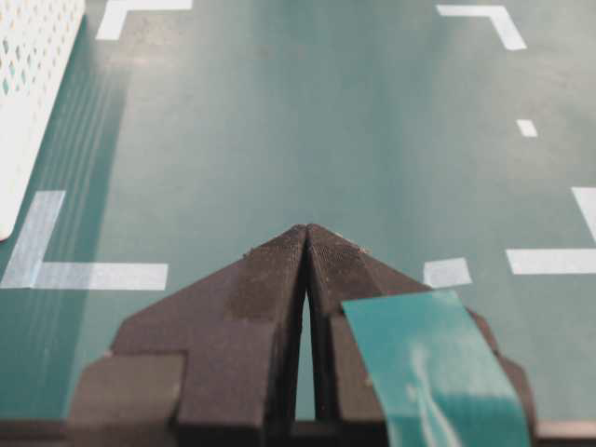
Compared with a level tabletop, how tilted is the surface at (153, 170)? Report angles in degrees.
approximately 0 degrees
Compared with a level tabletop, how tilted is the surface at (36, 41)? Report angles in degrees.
approximately 84 degrees
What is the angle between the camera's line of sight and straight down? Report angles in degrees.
approximately 41 degrees
